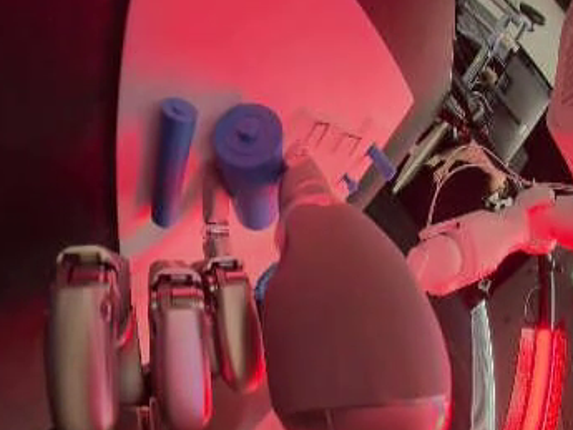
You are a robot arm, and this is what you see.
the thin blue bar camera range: 3.2 inches
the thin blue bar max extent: 1.9 inches
